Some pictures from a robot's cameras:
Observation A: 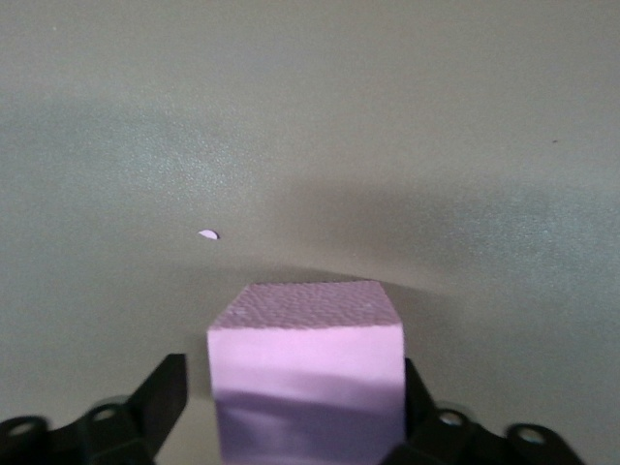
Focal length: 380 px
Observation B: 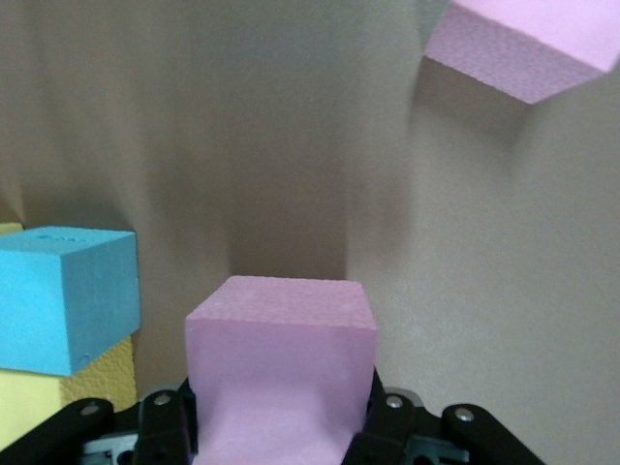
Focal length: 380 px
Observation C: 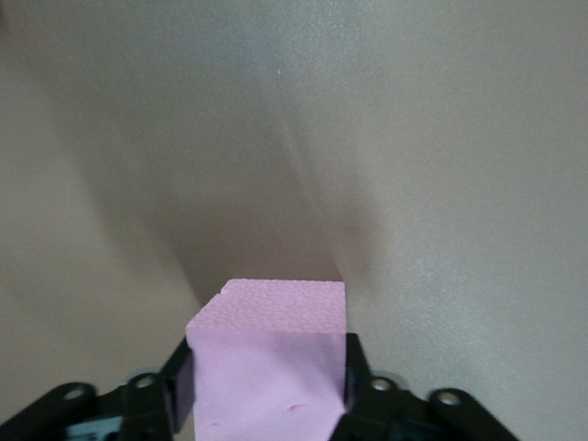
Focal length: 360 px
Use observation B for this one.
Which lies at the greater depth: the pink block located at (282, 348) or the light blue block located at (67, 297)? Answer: The light blue block
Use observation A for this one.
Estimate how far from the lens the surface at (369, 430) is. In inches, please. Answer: About 4.5 in
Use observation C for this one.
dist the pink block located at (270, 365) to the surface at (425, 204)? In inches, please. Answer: About 4.0 in
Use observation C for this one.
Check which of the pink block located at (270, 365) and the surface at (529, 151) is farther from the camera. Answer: The surface at (529, 151)
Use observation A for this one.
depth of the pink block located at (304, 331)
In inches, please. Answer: About 4.4 in
